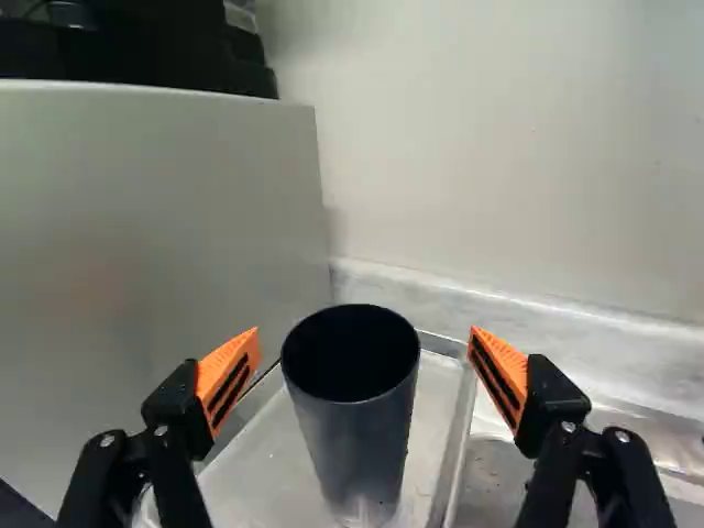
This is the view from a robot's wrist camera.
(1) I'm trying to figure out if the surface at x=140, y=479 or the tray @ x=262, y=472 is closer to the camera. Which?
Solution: The surface at x=140, y=479
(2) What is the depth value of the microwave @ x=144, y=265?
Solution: Approximately 18.5 centimetres
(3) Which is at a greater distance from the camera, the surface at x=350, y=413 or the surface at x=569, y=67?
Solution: The surface at x=569, y=67
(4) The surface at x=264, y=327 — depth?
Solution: Approximately 30.5 centimetres
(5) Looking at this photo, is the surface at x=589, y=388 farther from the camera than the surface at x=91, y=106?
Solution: Yes
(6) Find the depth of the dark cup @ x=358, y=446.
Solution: Approximately 14.6 centimetres
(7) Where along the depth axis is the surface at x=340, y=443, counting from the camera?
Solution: Approximately 14.5 centimetres
